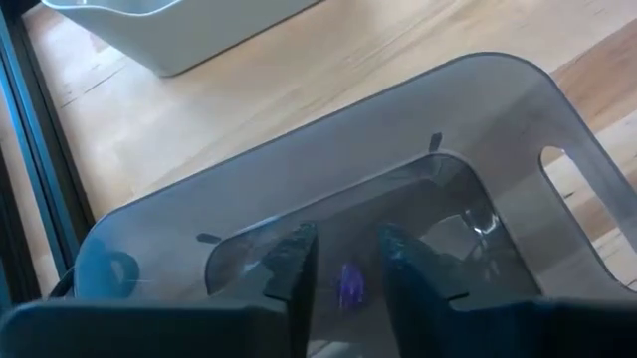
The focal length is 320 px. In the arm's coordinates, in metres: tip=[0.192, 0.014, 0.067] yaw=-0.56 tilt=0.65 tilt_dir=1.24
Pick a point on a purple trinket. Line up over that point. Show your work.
Purple trinket: pixel (349, 283)
Where the gripper would land: (361, 252)
Gap right in the image ≈ -0.008 m
Gap up in the image ≈ -0.018 m
Image right, in the arm's axes = (cos(yaw), sin(yaw)) = (cos(-0.56), sin(-0.56)) = (0.847, -0.531)
Image up, in the arm's axes = (-sin(yaw), cos(yaw)) = (0.531, 0.847)
Move = gap right × image right + gap up × image up = -0.008 × (0.847, -0.531) + (-0.018) × (0.531, 0.847) = (-0.016, -0.011) m
Goal = tip + move = (0.192, 0.014) + (-0.016, -0.011) = (0.176, 0.003) m
Length of the move = √((-0.016)² + (-0.011)²) = 0.019 m
Lined up already (within 0.02 m)? 0.019 < 0.02, so yes
